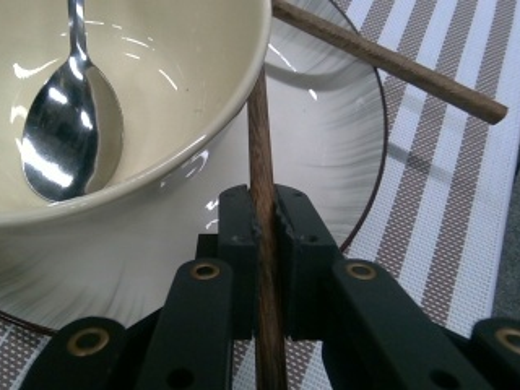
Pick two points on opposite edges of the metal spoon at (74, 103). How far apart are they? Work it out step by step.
Actual size ≈ 2.8 cm
Endpoints: (40, 92), (122, 119)
Apparent size = sqrt((122 - 40)^2 + (119 - 92)^2) = 86 px
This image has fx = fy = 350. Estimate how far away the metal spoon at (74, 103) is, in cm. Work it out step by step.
Depth = focal length * actual size / apparent size = 350 * 2.8 / 86 = 11.4 cm
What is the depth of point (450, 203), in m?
0.160
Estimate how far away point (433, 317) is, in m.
0.140
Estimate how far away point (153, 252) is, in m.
0.132
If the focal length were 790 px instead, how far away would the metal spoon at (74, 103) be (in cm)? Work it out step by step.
Depth = focal length * actual size / apparent size = 790 * 2.8 / 86 = 25.7 cm
